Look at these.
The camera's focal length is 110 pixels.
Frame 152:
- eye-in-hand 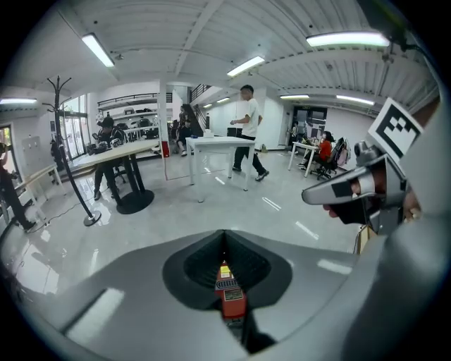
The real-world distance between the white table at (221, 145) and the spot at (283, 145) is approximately 5.09 meters.
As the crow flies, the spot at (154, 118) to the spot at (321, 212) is 4.39 meters.
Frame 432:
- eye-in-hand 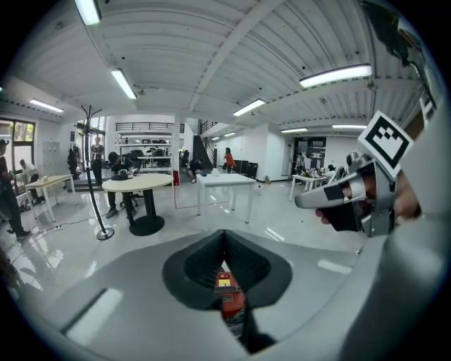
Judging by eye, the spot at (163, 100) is 2.50 meters from the camera.
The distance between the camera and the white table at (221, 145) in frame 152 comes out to 1.03 meters.
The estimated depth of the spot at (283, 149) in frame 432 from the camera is 4.67 meters.
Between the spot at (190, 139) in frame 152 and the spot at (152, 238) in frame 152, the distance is 1.06 meters.
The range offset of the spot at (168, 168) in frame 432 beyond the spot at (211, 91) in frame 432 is 0.96 meters.
